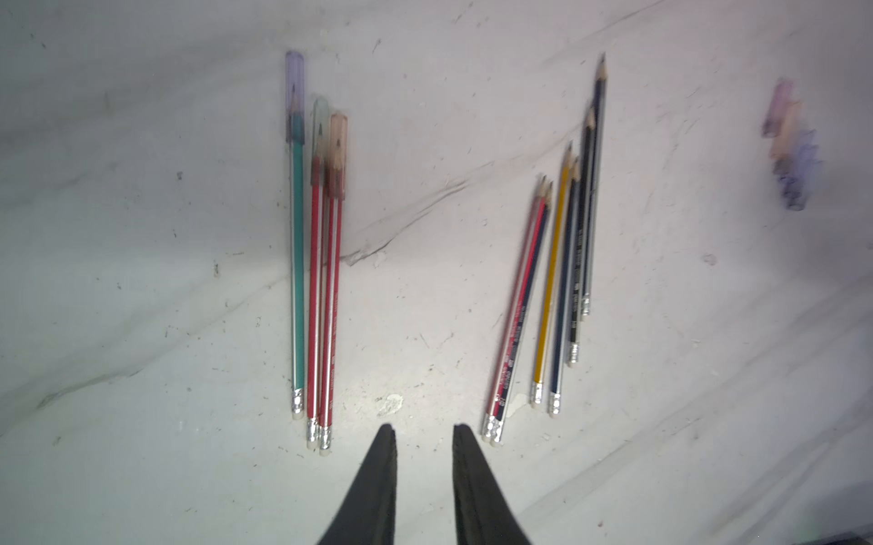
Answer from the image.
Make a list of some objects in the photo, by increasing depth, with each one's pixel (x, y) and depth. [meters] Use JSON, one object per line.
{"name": "purple pencil cap", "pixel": [295, 93], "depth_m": 0.183}
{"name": "green pencil", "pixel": [295, 95], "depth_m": 0.183}
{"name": "clear green pencil cap", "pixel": [320, 140], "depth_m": 0.187}
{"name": "black pencil", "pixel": [599, 101], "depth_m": 0.228}
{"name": "black pencil", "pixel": [583, 202], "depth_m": 0.230}
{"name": "yellow pencil", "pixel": [537, 386], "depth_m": 0.232}
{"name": "black pencil", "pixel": [562, 319], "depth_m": 0.233}
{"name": "purple pencil cap", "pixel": [775, 116], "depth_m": 0.273}

